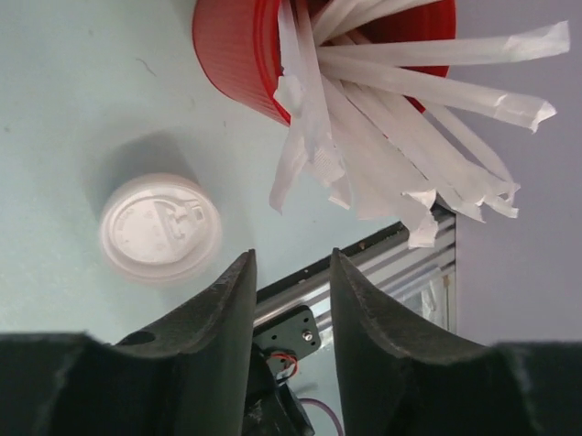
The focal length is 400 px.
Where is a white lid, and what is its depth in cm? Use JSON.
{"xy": [159, 230], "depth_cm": 31.5}
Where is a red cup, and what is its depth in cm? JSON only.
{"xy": [235, 19], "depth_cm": 20.2}
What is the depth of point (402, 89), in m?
0.207
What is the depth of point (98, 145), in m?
0.292
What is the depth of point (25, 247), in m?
0.298
